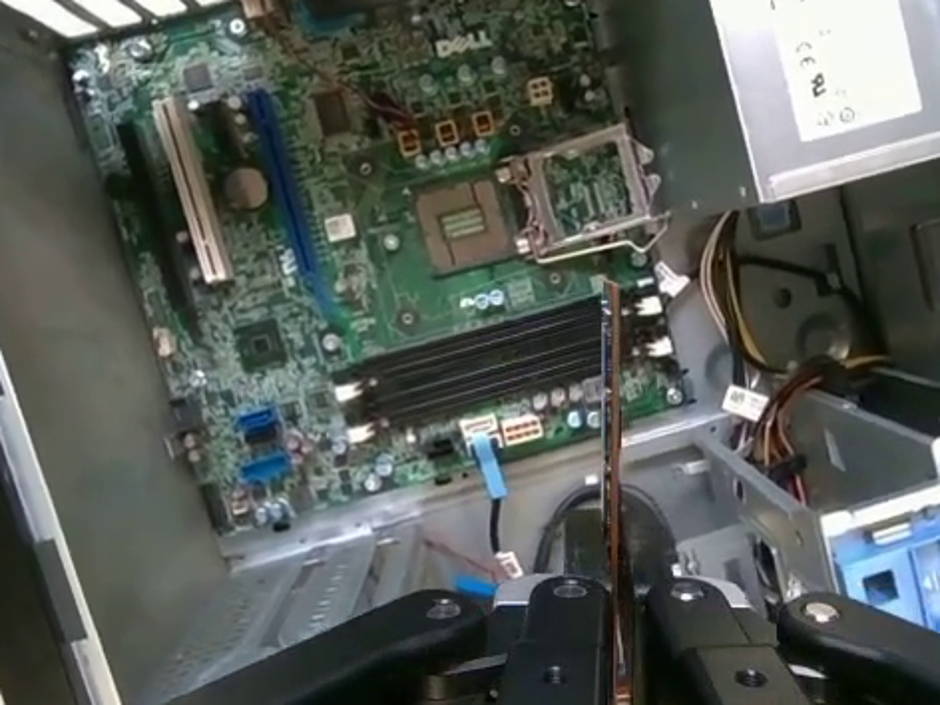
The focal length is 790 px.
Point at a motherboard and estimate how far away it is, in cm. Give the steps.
Position in the image: (379, 212)
Edges: (142, 297), (648, 161)
Apparent size = sqrt((648 - 142)^2 + (297 - 161)^2) = 524 px
Physical size: about 24.8 cm
Depth = focal length * physical size / apparent size = 790 * 24.8 / 524 = 37.4 cm
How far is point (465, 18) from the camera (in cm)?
37.6
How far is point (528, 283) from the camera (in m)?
0.388
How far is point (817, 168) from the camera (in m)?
0.254
